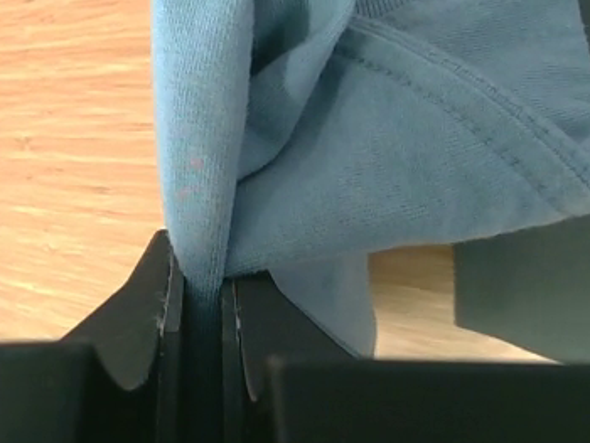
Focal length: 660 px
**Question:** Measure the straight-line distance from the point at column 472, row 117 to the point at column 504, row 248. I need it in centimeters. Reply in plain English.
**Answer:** The straight-line distance between the point at column 472, row 117 and the point at column 504, row 248 is 16.6 centimetres.

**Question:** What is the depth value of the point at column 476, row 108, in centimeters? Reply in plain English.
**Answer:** The point at column 476, row 108 lies at roughly 12.1 centimetres from the camera.

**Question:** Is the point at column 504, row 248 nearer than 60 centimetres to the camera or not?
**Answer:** Yes

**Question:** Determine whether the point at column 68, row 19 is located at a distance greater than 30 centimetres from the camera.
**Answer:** Yes

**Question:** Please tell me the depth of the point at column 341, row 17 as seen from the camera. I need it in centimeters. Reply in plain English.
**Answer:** The depth of the point at column 341, row 17 is 10.2 centimetres.

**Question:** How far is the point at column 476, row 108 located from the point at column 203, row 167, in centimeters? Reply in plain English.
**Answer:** Between the point at column 476, row 108 and the point at column 203, row 167, the distance is 5.2 centimetres.

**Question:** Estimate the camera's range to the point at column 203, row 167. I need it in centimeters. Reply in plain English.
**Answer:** Along the camera's viewing axis, the point at column 203, row 167 is 10.1 centimetres out.

